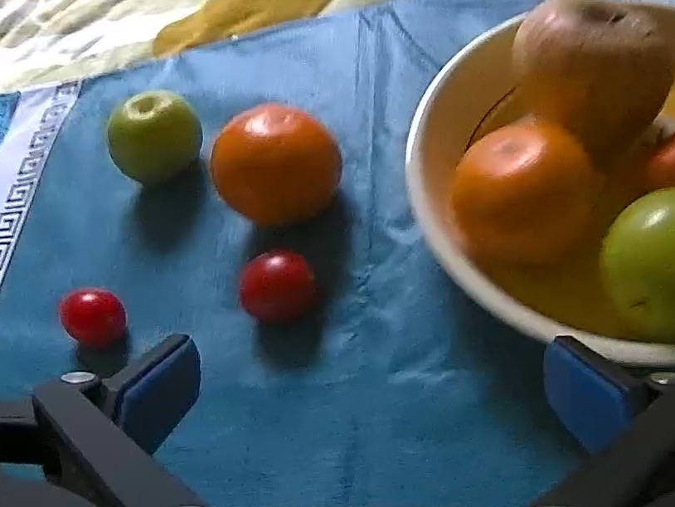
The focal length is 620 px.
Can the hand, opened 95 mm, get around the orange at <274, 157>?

Yep

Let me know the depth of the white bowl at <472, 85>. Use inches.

It's roughly 11.6 in from the lens.

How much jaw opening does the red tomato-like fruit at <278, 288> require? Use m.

Roughly 0.033 m.

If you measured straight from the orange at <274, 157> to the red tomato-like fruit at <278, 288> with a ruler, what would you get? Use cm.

About 5.8 cm, straight-line.

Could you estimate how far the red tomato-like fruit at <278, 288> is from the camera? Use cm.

It's roughly 25.2 cm from the lens.

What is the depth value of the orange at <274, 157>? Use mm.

270 mm.

